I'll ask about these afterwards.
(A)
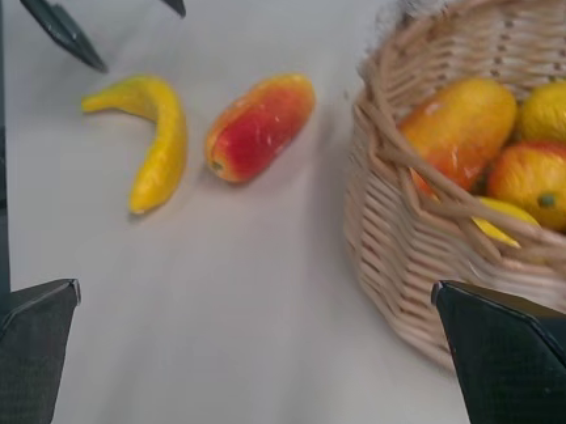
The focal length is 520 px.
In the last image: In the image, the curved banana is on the left.
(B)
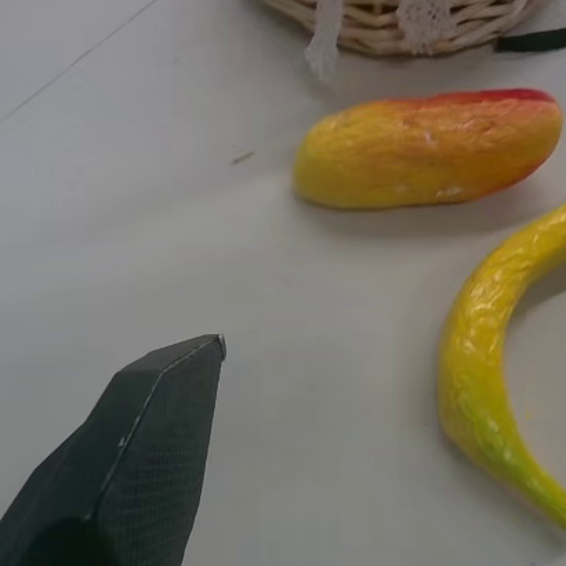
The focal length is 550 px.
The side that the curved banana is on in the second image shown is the right.
